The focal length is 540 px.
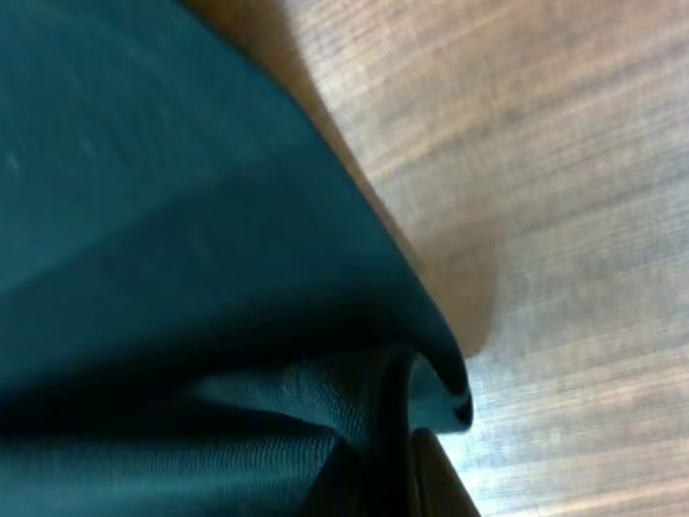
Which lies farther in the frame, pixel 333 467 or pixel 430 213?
pixel 430 213

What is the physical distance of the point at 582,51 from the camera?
0.377 ft

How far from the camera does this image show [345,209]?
14.6cm

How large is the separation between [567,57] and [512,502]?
138mm

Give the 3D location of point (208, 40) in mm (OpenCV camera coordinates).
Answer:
(-33, -53, 135)

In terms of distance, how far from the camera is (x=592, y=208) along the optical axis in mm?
128

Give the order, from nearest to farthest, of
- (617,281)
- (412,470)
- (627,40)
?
(412,470)
(627,40)
(617,281)

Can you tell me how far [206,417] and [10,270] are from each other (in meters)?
0.083

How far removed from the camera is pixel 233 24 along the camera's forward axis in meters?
0.135

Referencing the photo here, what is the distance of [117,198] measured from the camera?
0.164 m

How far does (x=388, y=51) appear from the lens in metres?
0.127

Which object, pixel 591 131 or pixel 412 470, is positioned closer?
pixel 412 470

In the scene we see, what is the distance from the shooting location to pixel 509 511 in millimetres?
176

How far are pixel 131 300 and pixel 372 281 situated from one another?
0.265 feet

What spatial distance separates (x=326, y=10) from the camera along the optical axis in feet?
0.417

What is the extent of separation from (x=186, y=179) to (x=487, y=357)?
9.9 centimetres

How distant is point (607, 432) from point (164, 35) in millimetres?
162

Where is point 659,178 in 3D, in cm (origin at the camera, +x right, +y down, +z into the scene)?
(7.4, -1.9, 12.1)

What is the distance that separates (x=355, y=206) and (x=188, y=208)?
50mm

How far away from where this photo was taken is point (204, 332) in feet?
0.571

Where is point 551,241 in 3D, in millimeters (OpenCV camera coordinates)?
(53, -4, 135)

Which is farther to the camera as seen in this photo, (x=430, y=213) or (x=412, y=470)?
(x=430, y=213)

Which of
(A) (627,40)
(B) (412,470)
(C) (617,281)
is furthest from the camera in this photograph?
(C) (617,281)
